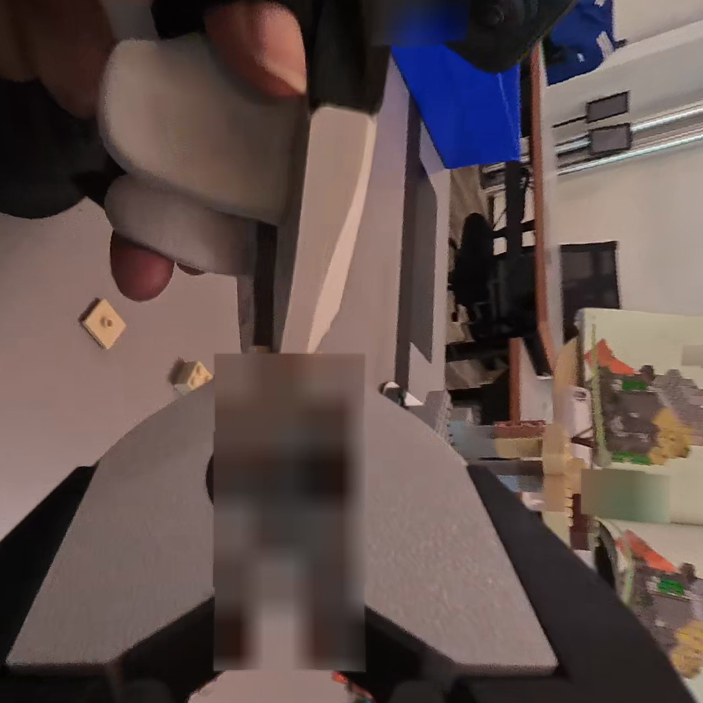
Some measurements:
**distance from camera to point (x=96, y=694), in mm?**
53 mm

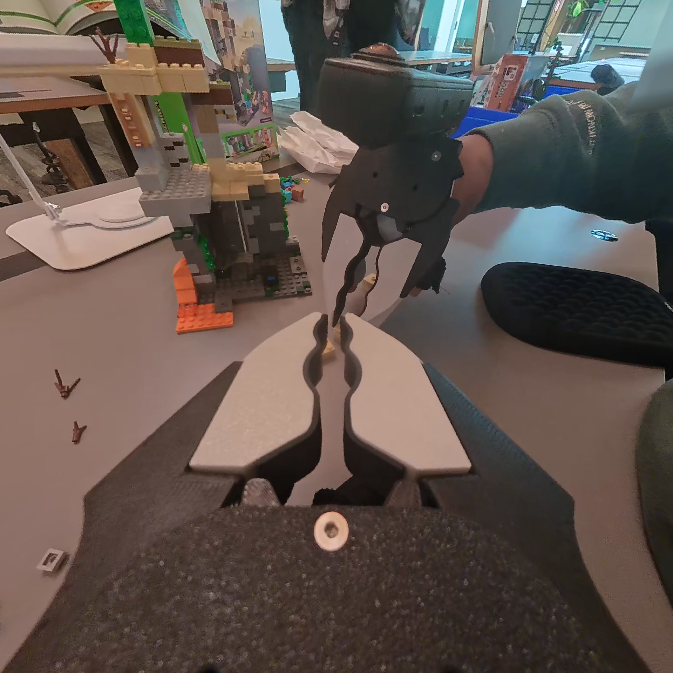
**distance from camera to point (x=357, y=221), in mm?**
214 mm

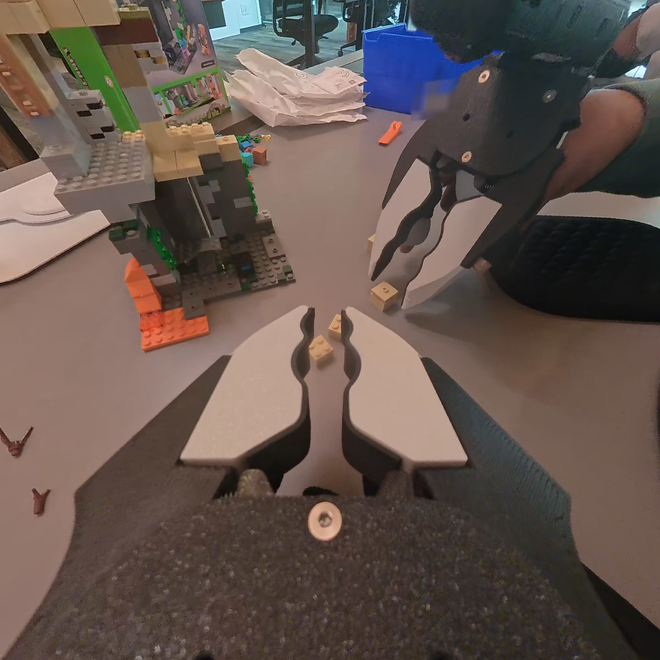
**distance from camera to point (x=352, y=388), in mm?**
81 mm

